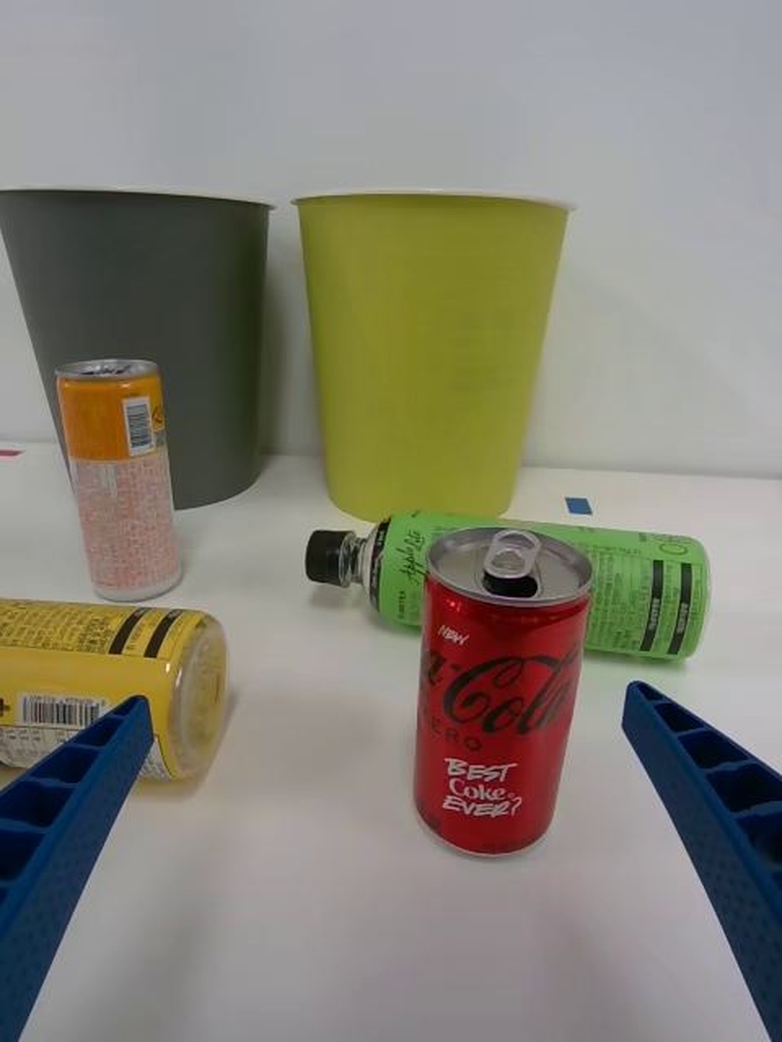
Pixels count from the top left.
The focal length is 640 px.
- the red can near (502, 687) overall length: 11.1 centimetres
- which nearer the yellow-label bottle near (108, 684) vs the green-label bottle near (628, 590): The yellow-label bottle
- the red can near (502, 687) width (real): 5.1 centimetres
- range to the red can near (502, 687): 18.9 centimetres
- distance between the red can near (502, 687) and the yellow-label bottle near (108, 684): 13.5 centimetres
